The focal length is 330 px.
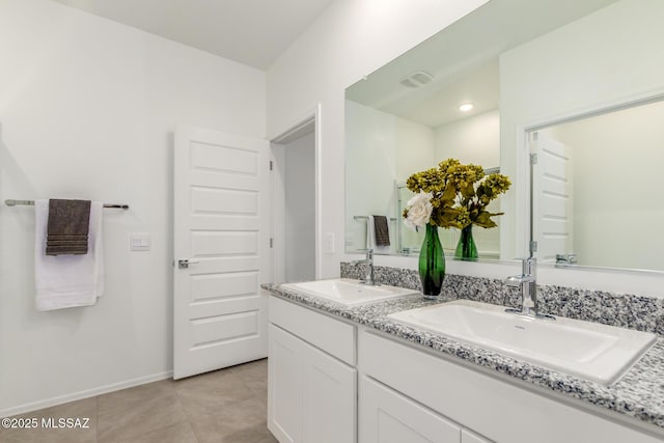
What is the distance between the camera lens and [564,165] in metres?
1.09

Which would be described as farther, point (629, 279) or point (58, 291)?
point (58, 291)

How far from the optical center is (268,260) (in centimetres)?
297

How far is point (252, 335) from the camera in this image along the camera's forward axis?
286cm

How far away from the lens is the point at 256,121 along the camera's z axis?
3.10 m

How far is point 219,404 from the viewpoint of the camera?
214cm

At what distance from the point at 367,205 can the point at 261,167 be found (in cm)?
138

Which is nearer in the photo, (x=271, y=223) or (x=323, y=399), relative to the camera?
(x=323, y=399)

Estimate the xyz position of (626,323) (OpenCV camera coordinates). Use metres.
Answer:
(0.81, 0.28, 0.91)

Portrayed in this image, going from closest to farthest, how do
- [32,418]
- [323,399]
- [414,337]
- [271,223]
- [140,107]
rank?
[414,337] → [323,399] → [32,418] → [140,107] → [271,223]

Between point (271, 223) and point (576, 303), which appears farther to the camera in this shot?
point (271, 223)

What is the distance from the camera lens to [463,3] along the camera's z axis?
1401mm

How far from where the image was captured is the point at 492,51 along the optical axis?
132 centimetres

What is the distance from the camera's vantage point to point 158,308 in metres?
2.56

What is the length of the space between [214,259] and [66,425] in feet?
4.27

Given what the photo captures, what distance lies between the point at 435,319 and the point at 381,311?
0.58 feet

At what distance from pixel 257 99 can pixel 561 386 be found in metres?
3.11

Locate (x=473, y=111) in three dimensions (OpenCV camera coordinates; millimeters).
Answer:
(596, -463, 1386)

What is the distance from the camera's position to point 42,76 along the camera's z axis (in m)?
2.18

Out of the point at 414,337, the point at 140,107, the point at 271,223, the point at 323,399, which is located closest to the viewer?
the point at 414,337

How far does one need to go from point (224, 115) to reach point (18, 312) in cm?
201

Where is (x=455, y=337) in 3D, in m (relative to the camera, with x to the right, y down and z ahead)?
(0.31, 0.29, 0.82)

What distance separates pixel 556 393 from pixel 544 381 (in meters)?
0.03
